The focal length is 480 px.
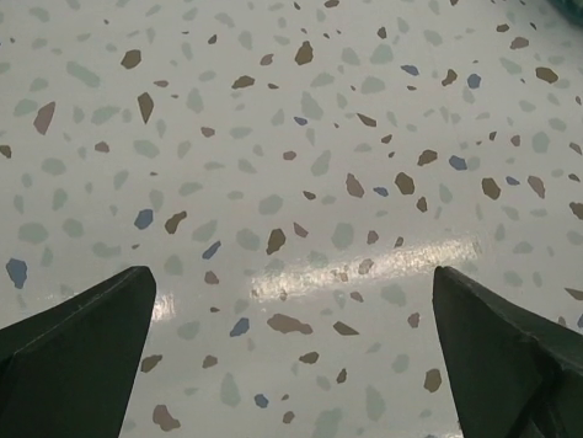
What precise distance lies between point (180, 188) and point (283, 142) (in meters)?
0.09

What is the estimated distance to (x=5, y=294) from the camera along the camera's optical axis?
1.077ft

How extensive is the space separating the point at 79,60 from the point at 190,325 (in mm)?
226

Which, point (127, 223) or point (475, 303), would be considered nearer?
point (475, 303)

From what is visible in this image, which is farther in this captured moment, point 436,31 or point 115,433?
point 436,31

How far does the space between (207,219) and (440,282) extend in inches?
9.30

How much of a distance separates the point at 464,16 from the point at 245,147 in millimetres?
237

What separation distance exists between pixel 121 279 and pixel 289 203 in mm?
233

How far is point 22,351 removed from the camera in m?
0.09

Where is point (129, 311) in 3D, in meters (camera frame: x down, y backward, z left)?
(0.025, -0.133, 0.043)

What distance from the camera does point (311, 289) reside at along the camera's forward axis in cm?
34.2

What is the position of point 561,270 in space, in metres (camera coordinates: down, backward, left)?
(0.039, -0.358, -0.208)

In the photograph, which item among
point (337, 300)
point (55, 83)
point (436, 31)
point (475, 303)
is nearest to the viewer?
point (475, 303)

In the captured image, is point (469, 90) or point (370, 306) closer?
point (370, 306)

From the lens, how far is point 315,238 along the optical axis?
353 millimetres

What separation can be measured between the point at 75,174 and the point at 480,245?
30.6 centimetres

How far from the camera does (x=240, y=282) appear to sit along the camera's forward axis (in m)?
0.34

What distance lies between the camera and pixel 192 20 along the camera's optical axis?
399 mm

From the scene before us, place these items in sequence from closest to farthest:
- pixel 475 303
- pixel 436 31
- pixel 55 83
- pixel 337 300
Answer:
pixel 475 303, pixel 337 300, pixel 55 83, pixel 436 31

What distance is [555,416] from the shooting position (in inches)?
2.92

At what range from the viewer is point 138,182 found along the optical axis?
356mm

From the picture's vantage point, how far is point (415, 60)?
40.3cm

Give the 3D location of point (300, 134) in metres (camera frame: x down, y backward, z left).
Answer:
(-0.066, -0.376, -0.007)
